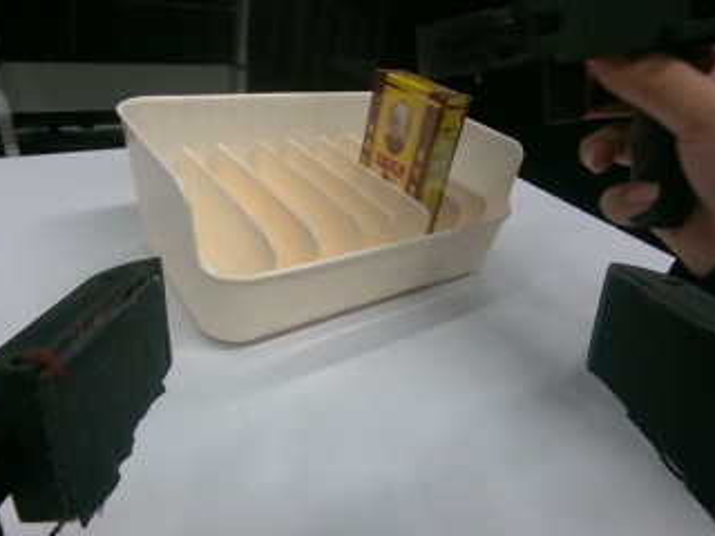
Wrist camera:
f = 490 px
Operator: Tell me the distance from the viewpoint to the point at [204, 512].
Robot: 18.1 cm
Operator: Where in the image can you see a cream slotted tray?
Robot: [309, 286]
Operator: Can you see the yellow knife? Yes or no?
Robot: No
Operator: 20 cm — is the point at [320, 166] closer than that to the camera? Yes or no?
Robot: No
